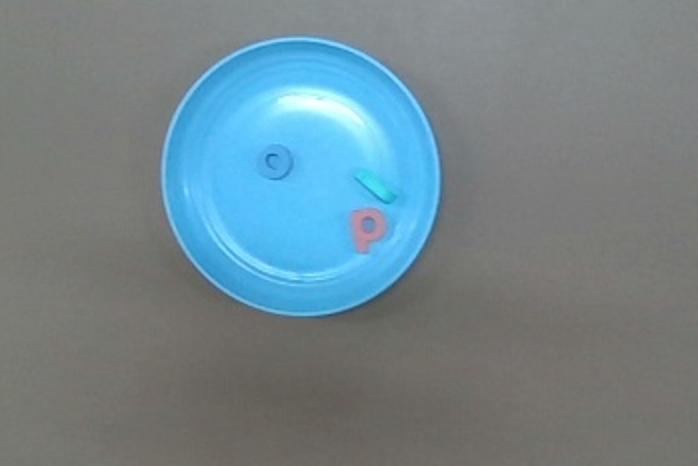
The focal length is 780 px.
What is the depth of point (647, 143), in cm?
55.4
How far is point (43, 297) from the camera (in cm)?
60.4
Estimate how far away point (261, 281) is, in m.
0.577
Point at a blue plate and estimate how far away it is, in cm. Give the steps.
Position in the image: (299, 149)
Opposite edges: (163, 177), (439, 177)
Span in the image = 439 - 163 = 276 px
Physical span: about 19.7 cm
Depth = focal length * physical span / span in the image = 780 * 19.7 / 276 = 55.7 cm
